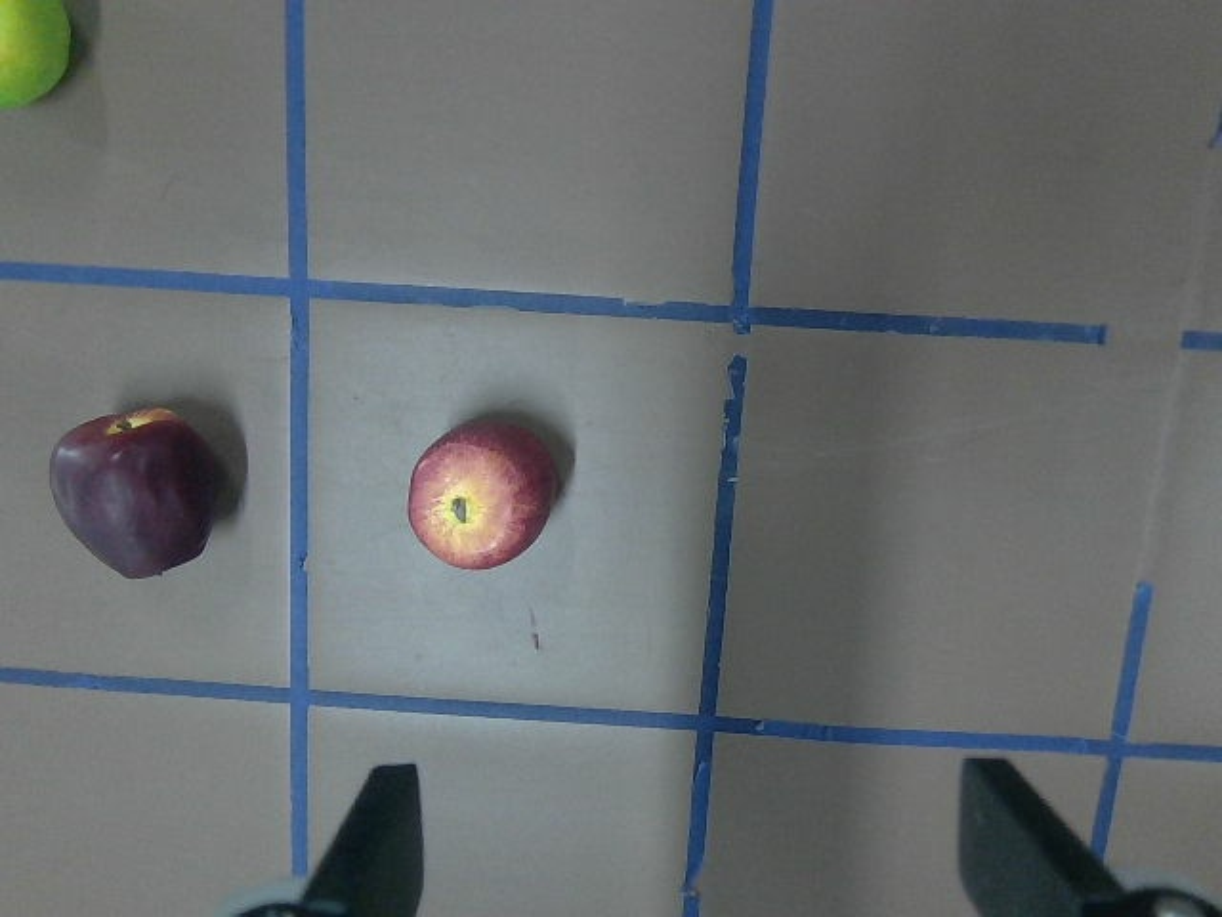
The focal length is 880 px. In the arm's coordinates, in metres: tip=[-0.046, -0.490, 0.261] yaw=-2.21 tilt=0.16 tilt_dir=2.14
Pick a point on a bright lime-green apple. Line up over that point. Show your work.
Bright lime-green apple: pixel (44, 42)
Spot straight below the gripper: (674, 438)
Gap right in the picture: about -0.262 m
Gap up in the picture: about 0.174 m
Picture right, in the arm's axes = (cos(yaw), sin(yaw)) = (cos(-2.21), sin(-2.21)) = (-0.597, -0.803)
Picture up, in the arm's axes = (-sin(yaw), cos(yaw)) = (0.803, -0.597)
Move = gap right * picture right + gap up * picture up = -0.262 * (-0.597, -0.803) + 0.174 * (0.803, -0.597) = (0.296, 0.107) m
New position = tip + move = (-0.046, -0.490) + (0.296, 0.107) = (0.250, -0.383) m
Distance to move = sqrt(0.296^2 + 0.107^2) = 0.315 m
Lined up before the move (within 0.02 m)? 0.315 >= 0.02, so no
